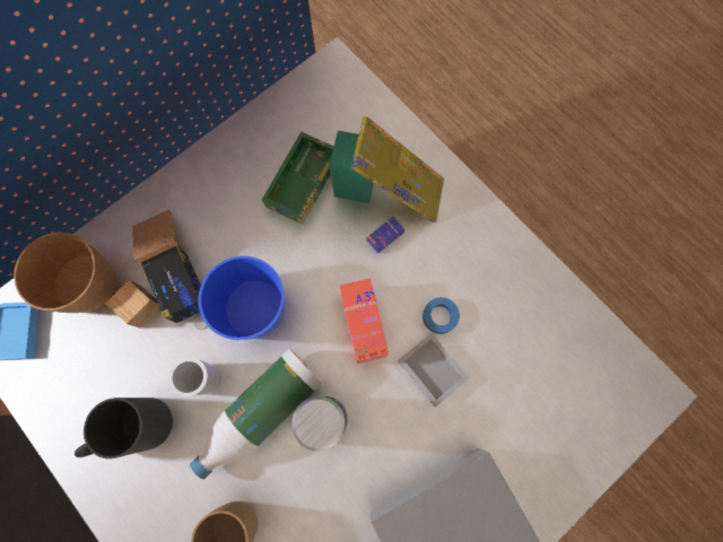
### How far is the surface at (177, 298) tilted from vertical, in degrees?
Approximately 90 deg

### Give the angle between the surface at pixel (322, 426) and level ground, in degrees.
Approximately 0 deg

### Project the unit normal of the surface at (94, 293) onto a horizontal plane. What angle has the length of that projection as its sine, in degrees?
Approximately 85 deg

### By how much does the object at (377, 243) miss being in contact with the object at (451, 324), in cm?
Approximately 11.1 centimeters

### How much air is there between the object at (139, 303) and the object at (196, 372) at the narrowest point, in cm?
Approximately 10.6 centimeters

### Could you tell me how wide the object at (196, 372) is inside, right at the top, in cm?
Approximately 4.2 centimeters

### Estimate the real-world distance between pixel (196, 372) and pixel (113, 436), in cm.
Approximately 13.6 centimeters

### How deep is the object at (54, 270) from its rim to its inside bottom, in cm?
Approximately 8.0 centimeters

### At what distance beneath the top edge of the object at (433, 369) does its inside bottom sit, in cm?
Approximately 1.1 centimeters

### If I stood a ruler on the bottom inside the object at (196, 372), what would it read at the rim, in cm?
Approximately 7.8 centimeters

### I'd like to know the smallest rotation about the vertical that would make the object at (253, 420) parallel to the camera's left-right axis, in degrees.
Approximately 45 deg

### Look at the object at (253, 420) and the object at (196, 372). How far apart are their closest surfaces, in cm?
Approximately 3.6 centimeters

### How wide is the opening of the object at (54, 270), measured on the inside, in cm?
Approximately 10.8 centimeters

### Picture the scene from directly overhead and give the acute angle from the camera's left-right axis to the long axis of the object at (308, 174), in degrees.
Approximately 64 deg

